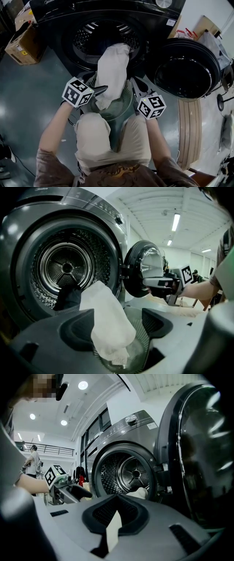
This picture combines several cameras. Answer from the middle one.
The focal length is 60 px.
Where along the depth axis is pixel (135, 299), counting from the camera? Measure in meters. Looking through the camera, pixel (135, 299) is about 0.842 meters away.
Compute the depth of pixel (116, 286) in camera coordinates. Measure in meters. The estimated depth of pixel (116, 286) from the camera is 0.362 meters.
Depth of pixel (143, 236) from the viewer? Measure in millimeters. In this image, the depth of pixel (143, 236) is roughly 3143 millimeters.
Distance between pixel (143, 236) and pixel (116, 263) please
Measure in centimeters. The segment joining pixel (143, 236) and pixel (116, 263) has a length of 440.5 centimeters.
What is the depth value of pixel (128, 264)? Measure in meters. Pixel (128, 264) lies at roughly 0.324 meters from the camera.
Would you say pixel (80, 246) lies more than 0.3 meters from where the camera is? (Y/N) Y.
